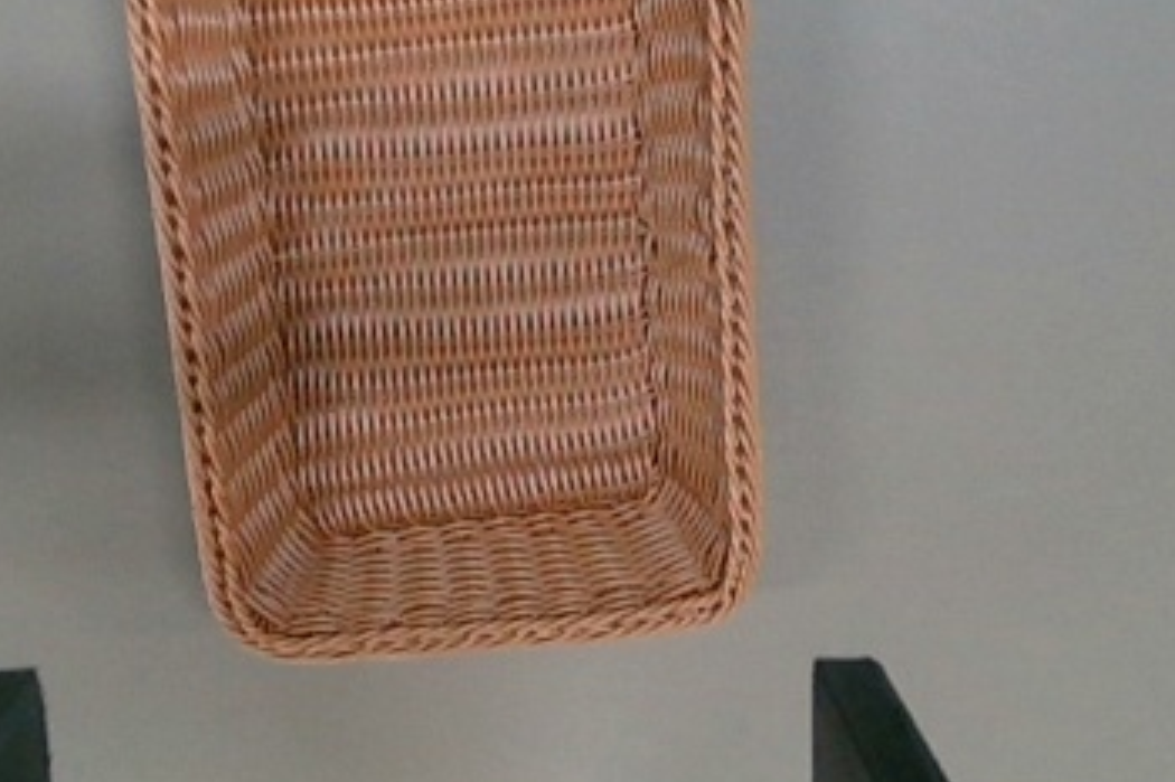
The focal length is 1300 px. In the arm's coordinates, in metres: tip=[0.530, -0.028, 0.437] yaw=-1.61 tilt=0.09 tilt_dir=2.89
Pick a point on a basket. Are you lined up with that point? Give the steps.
Basket: pixel (438, 88)
Spot straight below the gripper: (501, 156)
Gap right in the image ~ -0.027 m
Gap up in the image ~ 0.031 m
Image right, in the arm's axes = (cos(yaw), sin(yaw)) = (cos(-1.61), sin(-1.61)) = (-0.039, -0.999)
Image up, in the arm's axes = (-sin(yaw), cos(yaw)) = (0.999, -0.039)
Move = gap right * image right + gap up * image up = -0.027 * (-0.039, -0.999) + 0.031 * (0.999, -0.039) = (0.032, 0.026) m
Goal = tip + move = (0.530, -0.028) + (0.032, 0.026) = (0.562, -0.002) m
Distance to move = sqrt(0.032**2 + 0.026**2) = 0.041 m
Lined up (within 0.02 m)? 0.041 >= 0.02, so no
